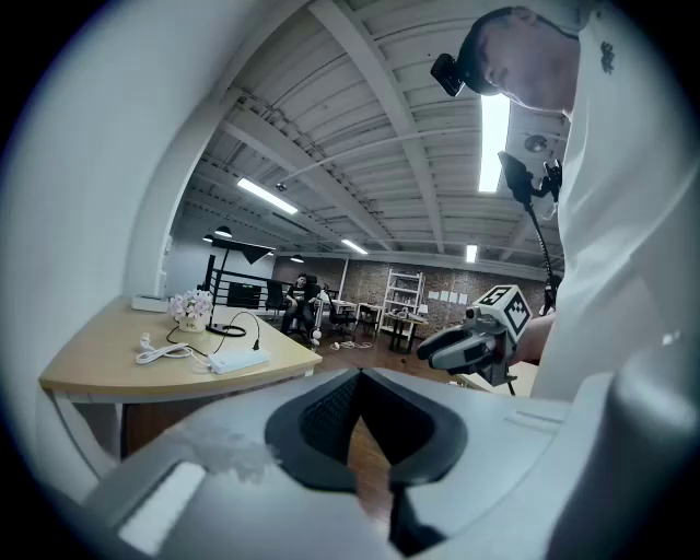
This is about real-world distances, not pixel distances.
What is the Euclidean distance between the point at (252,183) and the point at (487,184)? Straight line: 3.21 metres.
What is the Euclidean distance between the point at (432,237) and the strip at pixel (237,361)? Straight line: 4.42 metres.
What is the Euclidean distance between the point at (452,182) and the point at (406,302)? Straight line: 3.29 metres.
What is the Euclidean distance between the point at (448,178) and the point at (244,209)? Straight line: 5.29 metres.
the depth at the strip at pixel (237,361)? Somewhere near 0.51 metres.
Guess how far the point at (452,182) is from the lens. Somewhere near 2.02 metres.
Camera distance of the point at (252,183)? Close to 2.18 metres.
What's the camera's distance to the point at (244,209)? Around 4.28 metres.
